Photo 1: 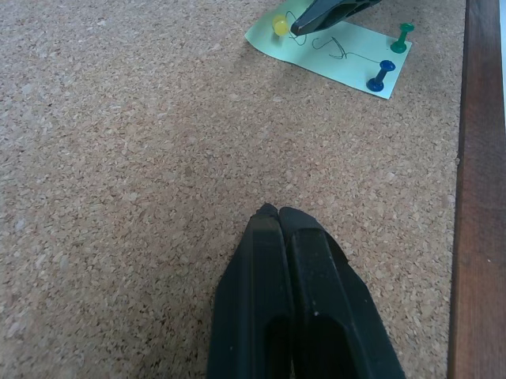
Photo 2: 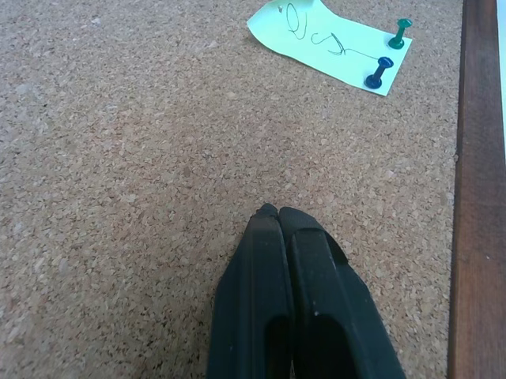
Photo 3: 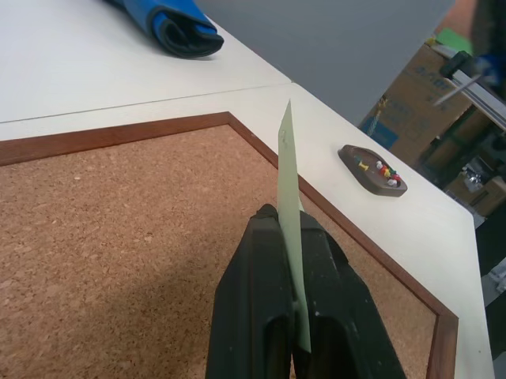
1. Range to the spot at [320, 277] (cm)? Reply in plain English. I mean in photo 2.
Close to 6.4 cm.
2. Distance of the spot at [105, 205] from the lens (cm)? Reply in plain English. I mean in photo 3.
Around 18.1 cm.
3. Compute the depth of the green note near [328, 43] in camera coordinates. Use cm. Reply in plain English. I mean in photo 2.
The camera is 15.8 cm from the green note near [328, 43].
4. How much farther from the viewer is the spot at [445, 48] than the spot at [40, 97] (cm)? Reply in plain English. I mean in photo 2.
Roughly 3.7 cm farther from the camera.
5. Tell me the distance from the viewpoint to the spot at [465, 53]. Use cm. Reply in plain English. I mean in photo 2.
Its depth is about 16.2 cm.
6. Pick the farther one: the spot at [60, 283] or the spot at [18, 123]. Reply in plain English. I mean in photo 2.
The spot at [18, 123] is farther.
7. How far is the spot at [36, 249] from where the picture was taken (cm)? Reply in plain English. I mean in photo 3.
It's about 14.5 cm away.
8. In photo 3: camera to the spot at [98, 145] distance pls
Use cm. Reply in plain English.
About 21.3 cm from the camera.
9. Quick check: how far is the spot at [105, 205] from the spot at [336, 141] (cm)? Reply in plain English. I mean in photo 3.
Estimated: 37.3 cm.
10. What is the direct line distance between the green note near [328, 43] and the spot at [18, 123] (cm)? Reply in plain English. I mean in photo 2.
The distance is about 14.4 cm.
